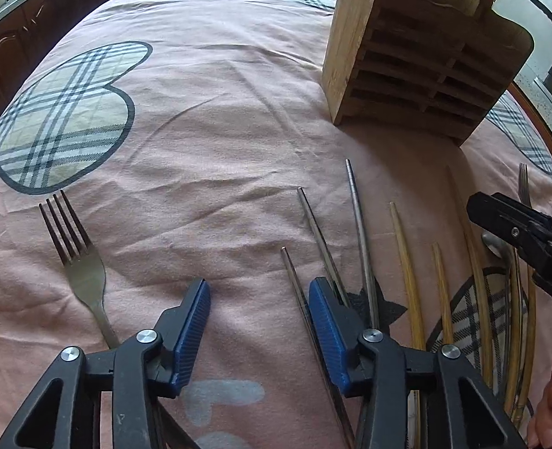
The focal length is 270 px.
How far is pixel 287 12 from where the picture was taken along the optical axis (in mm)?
285

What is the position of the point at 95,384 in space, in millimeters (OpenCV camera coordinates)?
(-54, 50, 59)

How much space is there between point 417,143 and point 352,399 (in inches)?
7.50

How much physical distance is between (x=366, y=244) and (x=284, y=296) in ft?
0.18

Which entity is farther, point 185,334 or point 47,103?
point 47,103

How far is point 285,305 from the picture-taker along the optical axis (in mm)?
125

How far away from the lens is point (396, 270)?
0.14 metres

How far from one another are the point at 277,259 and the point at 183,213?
5.5cm

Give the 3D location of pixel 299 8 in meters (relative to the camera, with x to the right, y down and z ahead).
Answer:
(0.040, -0.310, 0.301)

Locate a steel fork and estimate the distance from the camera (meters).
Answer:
(80, 262), 0.116 meters

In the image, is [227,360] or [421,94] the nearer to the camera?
[227,360]

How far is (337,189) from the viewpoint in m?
0.16

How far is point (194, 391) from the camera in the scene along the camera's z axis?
0.334 ft

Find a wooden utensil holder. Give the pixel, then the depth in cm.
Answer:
(418,60), 13.6 cm

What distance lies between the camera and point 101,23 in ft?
0.82

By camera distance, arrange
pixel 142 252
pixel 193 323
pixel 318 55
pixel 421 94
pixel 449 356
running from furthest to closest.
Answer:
pixel 318 55
pixel 421 94
pixel 142 252
pixel 193 323
pixel 449 356

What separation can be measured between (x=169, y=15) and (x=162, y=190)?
0.945 feet

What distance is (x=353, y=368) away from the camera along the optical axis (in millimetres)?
72

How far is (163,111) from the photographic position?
16.9 cm
